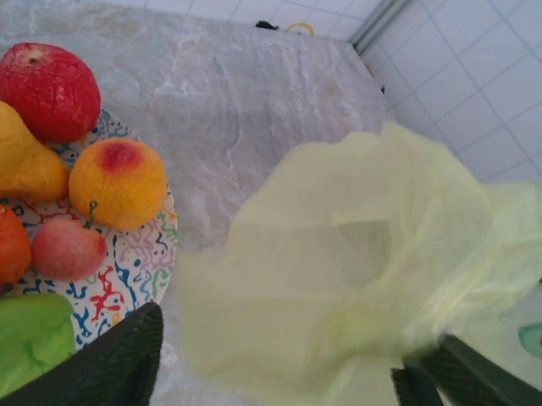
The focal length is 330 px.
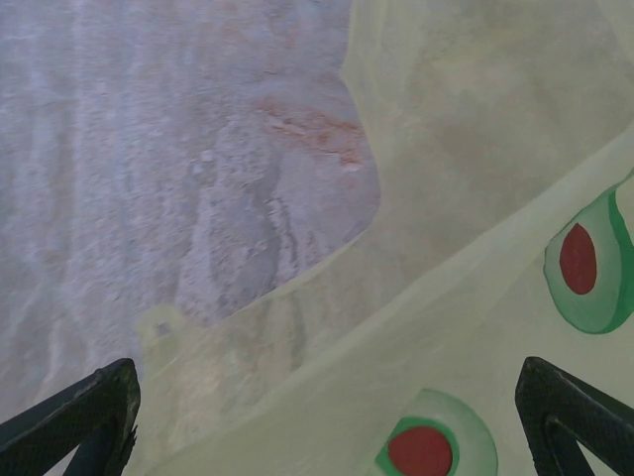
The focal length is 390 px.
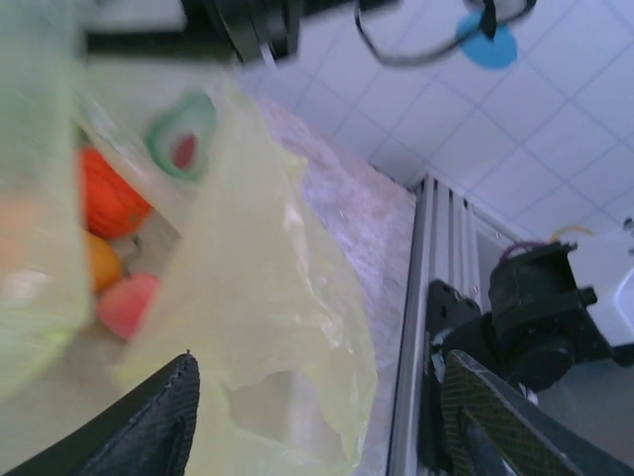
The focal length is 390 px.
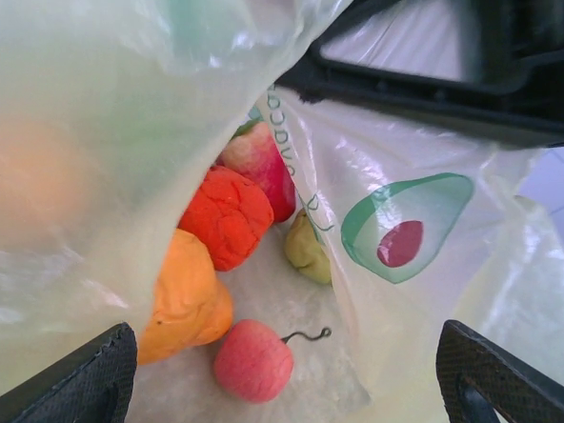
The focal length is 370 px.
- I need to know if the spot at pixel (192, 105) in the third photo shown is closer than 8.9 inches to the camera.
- yes
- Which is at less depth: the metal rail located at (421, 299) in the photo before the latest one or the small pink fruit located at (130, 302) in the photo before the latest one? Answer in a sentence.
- That would be the small pink fruit.
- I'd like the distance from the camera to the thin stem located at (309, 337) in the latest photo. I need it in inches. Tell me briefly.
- Roughly 10.1 inches from the viewpoint.
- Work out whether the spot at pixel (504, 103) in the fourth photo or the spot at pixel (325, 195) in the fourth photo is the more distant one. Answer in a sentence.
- The spot at pixel (325, 195) in the fourth photo is the farther one.
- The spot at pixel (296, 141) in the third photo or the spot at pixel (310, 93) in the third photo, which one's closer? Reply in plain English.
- The spot at pixel (296, 141) in the third photo, it seems.
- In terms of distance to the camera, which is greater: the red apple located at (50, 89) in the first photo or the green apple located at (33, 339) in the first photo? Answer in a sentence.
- The red apple, it's more distant.
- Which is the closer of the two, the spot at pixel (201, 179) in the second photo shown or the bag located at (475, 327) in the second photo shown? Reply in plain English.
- Looks like the bag located at (475, 327) in the second photo shown.
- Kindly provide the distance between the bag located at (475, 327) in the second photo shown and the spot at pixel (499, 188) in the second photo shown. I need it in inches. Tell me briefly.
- Straight line: 2.1 inches.
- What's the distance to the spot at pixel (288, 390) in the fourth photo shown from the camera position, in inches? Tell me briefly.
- Estimated at 9.0 inches.
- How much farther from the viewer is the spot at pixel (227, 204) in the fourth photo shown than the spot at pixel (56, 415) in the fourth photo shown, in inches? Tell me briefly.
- About 5.8 inches.
